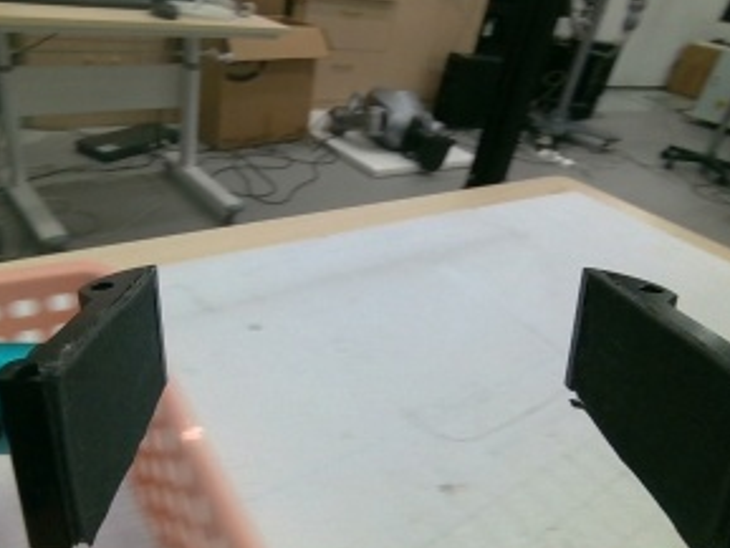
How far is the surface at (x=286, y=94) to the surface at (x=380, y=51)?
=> About 0.811 meters.
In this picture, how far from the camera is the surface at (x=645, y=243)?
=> About 0.614 meters.
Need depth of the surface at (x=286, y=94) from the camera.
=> About 2.439 meters.
